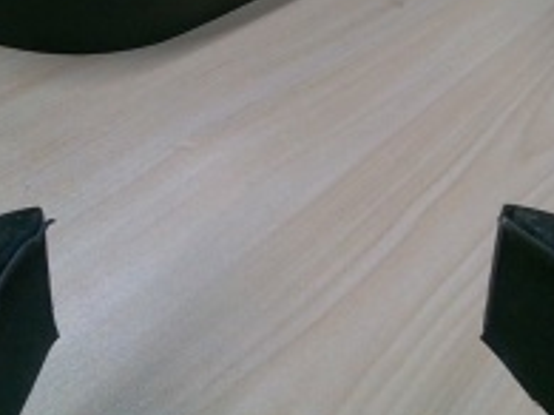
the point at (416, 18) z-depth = 261 mm
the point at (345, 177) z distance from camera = 202 mm
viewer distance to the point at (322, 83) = 223 mm
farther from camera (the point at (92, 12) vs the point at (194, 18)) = The point at (194, 18)
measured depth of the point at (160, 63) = 204 mm
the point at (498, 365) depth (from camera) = 182 mm
